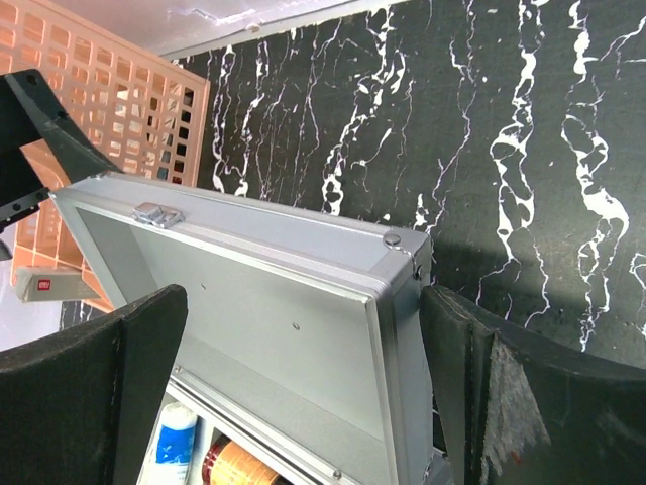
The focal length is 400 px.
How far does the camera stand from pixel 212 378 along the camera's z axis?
30.7 centimetres

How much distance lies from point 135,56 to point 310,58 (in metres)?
0.192

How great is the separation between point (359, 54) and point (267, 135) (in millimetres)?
131

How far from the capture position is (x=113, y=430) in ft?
0.308

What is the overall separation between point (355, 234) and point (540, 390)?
0.093 meters

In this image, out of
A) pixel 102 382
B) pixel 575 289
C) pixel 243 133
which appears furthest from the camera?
pixel 243 133

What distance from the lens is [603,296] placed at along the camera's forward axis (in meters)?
0.256

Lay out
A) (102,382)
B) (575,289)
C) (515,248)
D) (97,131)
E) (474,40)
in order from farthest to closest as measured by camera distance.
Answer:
(97,131)
(474,40)
(515,248)
(575,289)
(102,382)

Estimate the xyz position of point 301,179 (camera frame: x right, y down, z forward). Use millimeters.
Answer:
(-23, -69, 410)

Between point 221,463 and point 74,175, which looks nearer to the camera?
point 221,463

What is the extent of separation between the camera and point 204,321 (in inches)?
12.23

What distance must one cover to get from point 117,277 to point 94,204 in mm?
87

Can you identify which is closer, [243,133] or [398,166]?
[398,166]

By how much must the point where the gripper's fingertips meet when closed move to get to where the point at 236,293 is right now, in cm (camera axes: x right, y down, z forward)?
(-4.7, 1.3, 10.1)

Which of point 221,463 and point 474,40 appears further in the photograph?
point 474,40

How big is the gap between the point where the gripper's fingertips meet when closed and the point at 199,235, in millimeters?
58

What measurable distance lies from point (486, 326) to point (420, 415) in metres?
0.105

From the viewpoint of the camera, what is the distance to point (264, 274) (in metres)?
0.218

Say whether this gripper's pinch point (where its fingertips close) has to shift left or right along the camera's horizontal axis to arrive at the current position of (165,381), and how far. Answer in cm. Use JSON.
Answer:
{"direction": "left", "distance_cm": 4.3}

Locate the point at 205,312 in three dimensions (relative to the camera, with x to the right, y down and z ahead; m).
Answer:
(-0.089, 0.050, 0.299)

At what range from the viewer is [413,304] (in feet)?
0.472

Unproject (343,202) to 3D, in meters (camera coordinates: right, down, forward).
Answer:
(0.019, -0.041, 0.377)

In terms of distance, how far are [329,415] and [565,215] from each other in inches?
8.26

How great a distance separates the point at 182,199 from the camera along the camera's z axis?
0.216 m

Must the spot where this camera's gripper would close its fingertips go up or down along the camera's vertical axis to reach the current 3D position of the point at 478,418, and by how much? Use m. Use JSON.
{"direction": "down", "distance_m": 0.025}

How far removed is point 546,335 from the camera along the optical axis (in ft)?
0.896

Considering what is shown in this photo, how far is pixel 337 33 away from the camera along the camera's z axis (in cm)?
39.6
